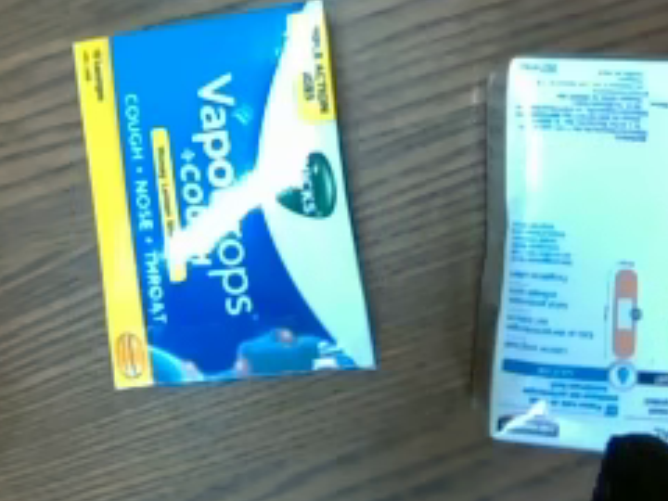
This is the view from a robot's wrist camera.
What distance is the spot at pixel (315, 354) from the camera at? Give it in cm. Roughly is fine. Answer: 28
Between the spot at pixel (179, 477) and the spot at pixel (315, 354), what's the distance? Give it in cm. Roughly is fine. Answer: 7
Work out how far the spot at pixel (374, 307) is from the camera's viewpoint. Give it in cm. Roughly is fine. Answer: 31
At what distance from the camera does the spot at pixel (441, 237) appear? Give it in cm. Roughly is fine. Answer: 31
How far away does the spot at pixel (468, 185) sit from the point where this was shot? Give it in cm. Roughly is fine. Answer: 30
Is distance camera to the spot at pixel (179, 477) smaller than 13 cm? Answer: no
